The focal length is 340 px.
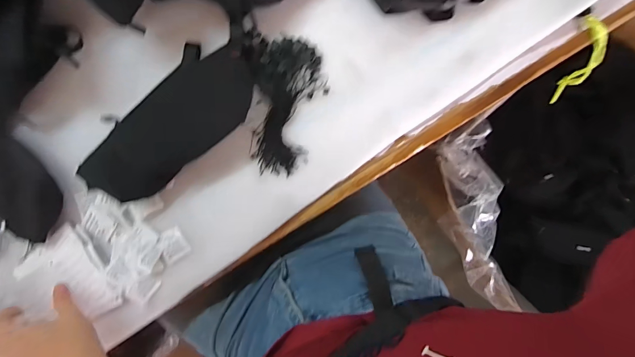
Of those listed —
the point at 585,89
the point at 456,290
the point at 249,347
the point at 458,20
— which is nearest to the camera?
the point at 458,20

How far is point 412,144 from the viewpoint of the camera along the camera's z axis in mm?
459

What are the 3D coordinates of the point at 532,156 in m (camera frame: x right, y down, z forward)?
(0.499, -0.052, 0.799)

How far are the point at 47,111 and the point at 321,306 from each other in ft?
1.41

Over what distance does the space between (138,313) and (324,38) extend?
0.45m

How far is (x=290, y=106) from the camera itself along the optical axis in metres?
0.45

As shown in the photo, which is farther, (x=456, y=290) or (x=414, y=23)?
(x=456, y=290)

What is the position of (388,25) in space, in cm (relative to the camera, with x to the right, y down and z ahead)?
(9.1, -19.5, 44.1)

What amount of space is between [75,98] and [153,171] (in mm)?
142

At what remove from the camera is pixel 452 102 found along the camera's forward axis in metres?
0.45

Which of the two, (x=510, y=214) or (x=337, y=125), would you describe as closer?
(x=337, y=125)

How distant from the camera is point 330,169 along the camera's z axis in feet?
1.52

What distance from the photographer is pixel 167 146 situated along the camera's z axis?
438 millimetres

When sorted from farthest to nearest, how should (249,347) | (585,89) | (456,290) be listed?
(456,290) → (585,89) → (249,347)

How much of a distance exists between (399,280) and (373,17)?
13.12 inches

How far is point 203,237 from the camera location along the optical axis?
467 millimetres

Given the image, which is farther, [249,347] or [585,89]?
[585,89]

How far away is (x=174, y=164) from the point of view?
17.48 inches

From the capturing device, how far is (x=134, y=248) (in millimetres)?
463

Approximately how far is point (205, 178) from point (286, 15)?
235 mm

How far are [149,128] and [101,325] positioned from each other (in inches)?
10.94

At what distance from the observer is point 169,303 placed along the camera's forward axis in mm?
481

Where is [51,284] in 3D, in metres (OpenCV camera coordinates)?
(-0.357, 0.142, 0.462)
